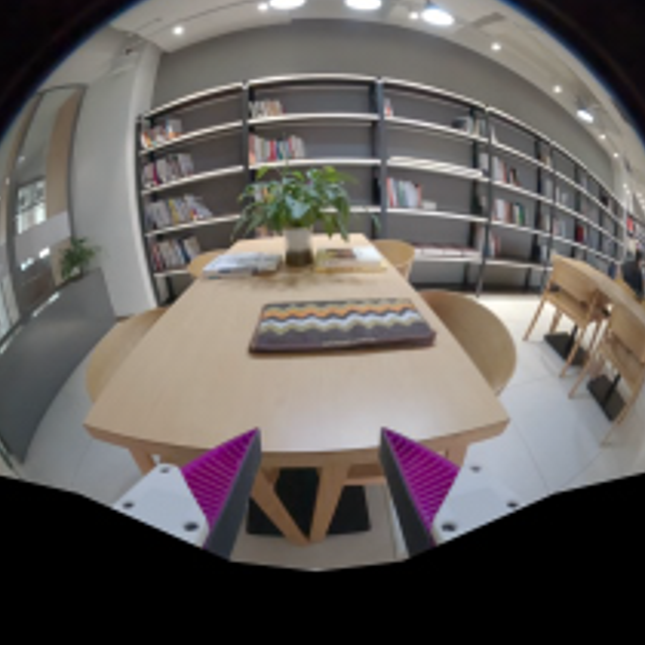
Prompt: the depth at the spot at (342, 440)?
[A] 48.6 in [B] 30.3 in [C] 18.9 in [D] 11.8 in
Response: D

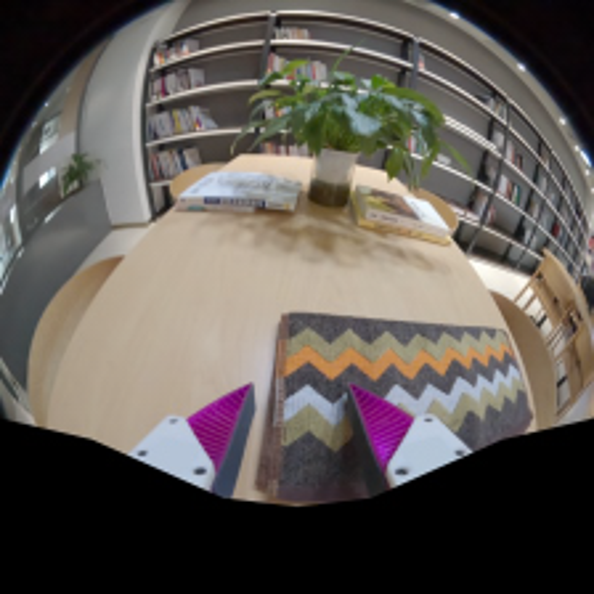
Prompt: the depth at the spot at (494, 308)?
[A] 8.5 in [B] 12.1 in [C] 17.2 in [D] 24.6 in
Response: B

